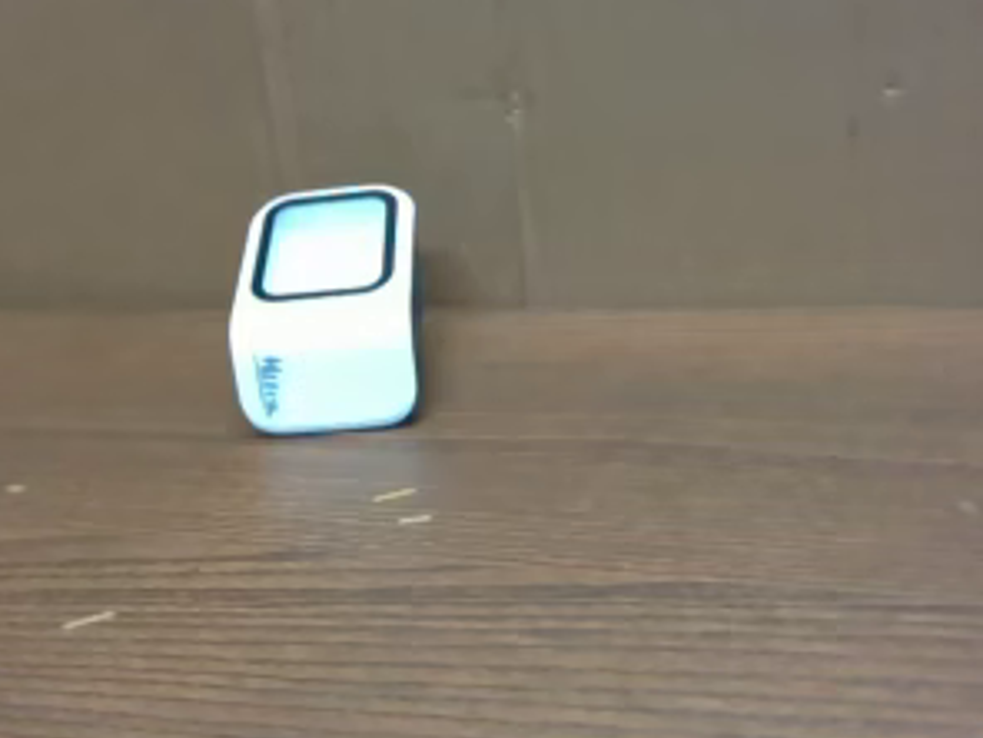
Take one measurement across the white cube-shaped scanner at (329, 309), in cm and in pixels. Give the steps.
Physical size ≈ 8.9 cm
Endpoints: (233, 313), (412, 307)
Size in the image = √((412 - 233)² + (313 - 307)²) = 179 px
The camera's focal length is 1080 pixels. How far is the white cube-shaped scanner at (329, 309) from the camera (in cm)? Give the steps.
Distance from the camera = focal length · physical size / size in the image = 1080 · 8.9 / 179 = 53.7 cm
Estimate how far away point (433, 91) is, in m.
0.612
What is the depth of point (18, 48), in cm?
69.1
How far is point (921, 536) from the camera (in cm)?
40.3
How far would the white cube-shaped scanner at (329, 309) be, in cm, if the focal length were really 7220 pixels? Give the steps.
Distance from the camera = focal length · physical size / size in the image = 7220 · 8.9 / 179 = 359.0 cm
